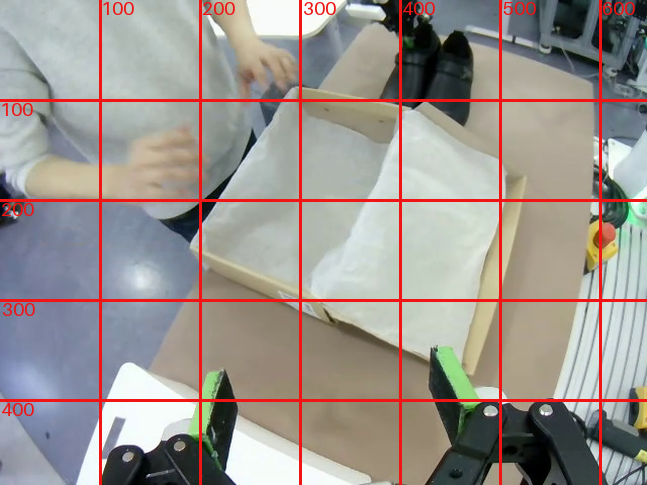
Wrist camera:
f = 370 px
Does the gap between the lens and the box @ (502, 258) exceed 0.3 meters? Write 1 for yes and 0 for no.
1
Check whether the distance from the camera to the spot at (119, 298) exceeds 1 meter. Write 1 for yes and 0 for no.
1
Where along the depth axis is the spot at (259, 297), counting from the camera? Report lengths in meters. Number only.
0.580
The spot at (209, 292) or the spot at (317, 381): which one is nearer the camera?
spot at (317, 381)
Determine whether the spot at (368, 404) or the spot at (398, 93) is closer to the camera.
spot at (368, 404)
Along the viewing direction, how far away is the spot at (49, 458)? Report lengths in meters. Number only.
1.452
